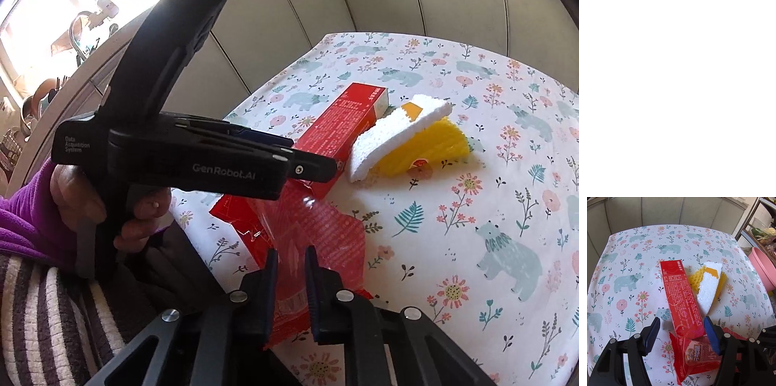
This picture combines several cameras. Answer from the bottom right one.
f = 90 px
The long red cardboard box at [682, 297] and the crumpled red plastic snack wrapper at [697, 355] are 8.0cm apart.
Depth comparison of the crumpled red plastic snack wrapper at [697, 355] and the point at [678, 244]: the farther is the point at [678, 244].
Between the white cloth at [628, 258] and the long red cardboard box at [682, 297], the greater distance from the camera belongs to the white cloth.
